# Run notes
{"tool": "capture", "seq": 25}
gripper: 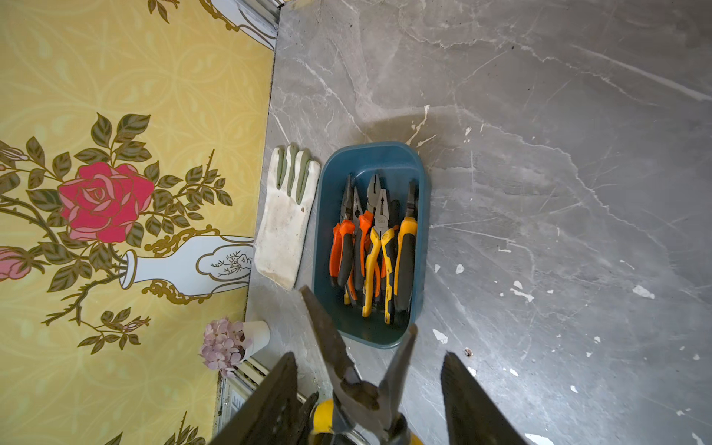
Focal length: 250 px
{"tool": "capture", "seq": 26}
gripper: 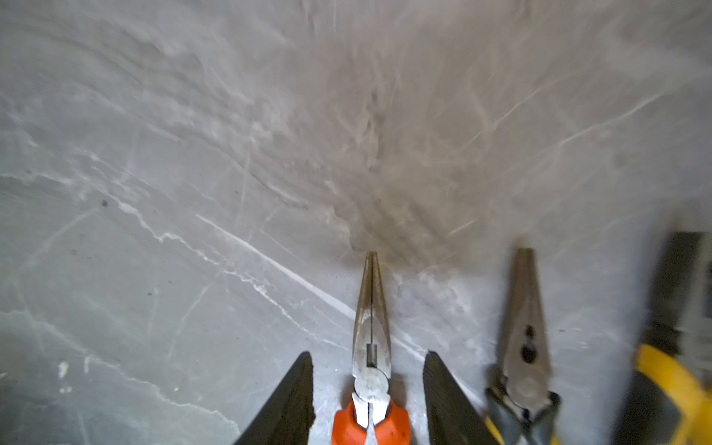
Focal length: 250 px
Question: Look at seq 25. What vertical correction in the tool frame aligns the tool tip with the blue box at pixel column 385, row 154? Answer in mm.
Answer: 13 mm up

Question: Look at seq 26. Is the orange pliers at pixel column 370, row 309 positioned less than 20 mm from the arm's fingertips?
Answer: no

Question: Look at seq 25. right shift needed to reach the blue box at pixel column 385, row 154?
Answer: yes

